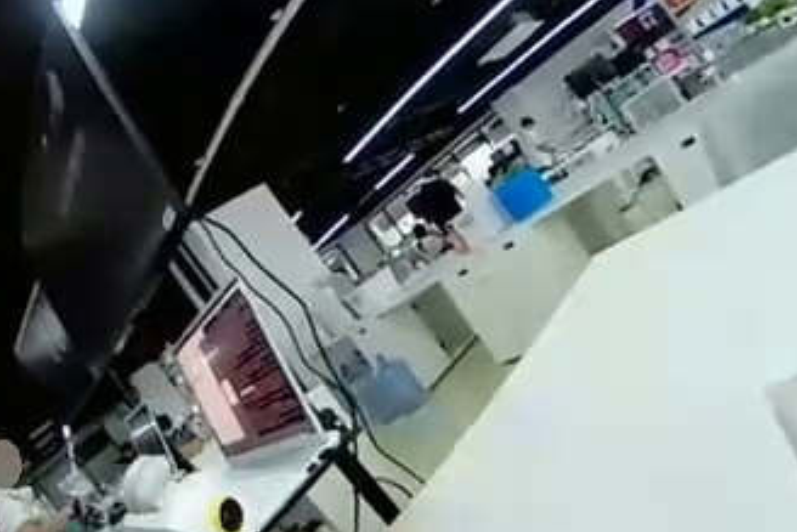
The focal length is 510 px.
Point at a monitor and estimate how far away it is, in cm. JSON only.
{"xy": [249, 397], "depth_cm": 71.8}
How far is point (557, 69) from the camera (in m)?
4.59
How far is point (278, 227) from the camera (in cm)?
452.5
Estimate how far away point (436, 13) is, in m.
3.51
